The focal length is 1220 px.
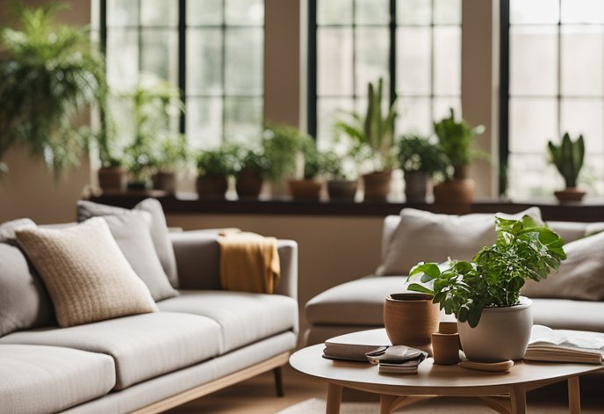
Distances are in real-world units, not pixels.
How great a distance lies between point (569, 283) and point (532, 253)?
6.84 feet

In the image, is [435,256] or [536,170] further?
[536,170]

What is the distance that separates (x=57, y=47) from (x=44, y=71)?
0.73 ft

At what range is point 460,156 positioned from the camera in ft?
22.7

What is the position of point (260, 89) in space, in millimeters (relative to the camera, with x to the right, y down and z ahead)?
(-260, -737, 7742)

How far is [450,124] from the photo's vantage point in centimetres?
695

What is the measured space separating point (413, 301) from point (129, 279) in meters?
1.57

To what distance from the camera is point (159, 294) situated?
5517 millimetres

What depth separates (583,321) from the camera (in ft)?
17.1

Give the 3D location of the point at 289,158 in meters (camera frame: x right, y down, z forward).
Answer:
(-0.07, -0.28, 7.24)

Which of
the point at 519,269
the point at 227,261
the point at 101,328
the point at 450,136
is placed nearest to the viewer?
the point at 519,269

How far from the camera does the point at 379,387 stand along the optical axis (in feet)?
11.5

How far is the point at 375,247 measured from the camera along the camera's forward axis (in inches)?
281

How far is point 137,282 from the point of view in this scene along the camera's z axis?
5.14 m

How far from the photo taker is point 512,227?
3.78 metres

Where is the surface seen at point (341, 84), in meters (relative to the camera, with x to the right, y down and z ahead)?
(0.25, -0.76, 7.65)

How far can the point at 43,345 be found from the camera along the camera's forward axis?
14.2 ft

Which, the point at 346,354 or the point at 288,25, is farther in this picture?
the point at 288,25

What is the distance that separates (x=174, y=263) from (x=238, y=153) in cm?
158

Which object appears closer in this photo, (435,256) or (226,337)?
(226,337)

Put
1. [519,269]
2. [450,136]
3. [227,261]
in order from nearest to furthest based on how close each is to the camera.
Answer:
[519,269]
[227,261]
[450,136]

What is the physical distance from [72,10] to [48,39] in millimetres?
369

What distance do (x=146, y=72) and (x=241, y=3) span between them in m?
0.75
